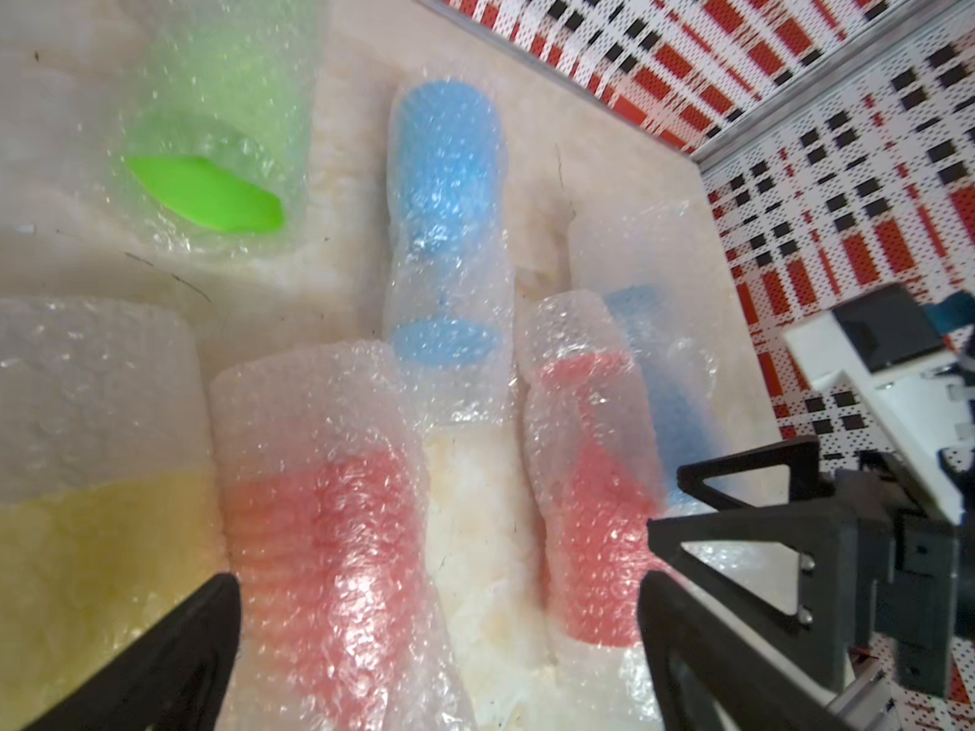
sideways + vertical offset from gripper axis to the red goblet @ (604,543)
Right 10.4 cm, then down 12.2 cm
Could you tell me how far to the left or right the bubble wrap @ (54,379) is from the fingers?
Left 11.9 cm
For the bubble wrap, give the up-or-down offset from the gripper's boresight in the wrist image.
Up 2.6 cm
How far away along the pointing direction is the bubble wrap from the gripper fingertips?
5.0 cm
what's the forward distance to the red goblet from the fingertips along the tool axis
11.8 cm
